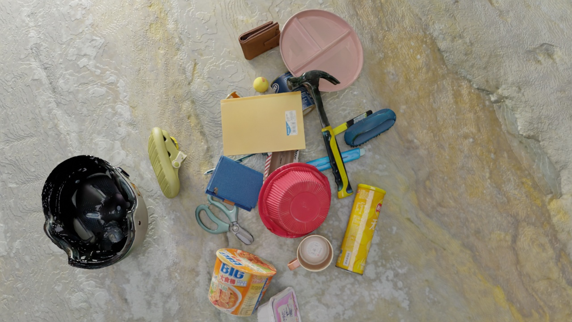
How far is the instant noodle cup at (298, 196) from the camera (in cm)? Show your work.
Edge pixels: (294, 162), (294, 237)
Physical size parallel to the image plane ≈ 18.0 cm
Apparent size = 237 - 162 = 75 px
Focal length ≈ 410 px
Depth = focal length · physical size / apparent size = 410 · 18.0 / 75 = 98.4 cm
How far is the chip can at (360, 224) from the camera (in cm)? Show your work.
Edge pixels: (372, 186), (349, 271)
Physical size parallel to the image plane ≈ 21.5 cm
Apparent size = √((372 - 349)² + (271 - 186)²) = 88 px
Depth = focal length · physical size / apparent size = 410 · 21.5 / 88 = 100.2 cm
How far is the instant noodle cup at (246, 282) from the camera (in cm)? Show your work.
Edge pixels: (249, 252), (231, 314)
Physical size parallel to the image plane ≈ 15.3 cm
Apparent size = √((249 - 231)² + (314 - 252)²) = 65 px
Depth = focal length · physical size / apparent size = 410 · 15.3 / 65 = 96.5 cm
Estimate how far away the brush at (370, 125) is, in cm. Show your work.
Edge pixels: (345, 141), (394, 113)
Physical size parallel to the image plane ≈ 14.4 cm
Apparent size = √((394 - 345)² + (141 - 113)²) = 56 px
Depth = focal length · physical size / apparent size = 410 · 14.4 / 56 = 105.4 cm
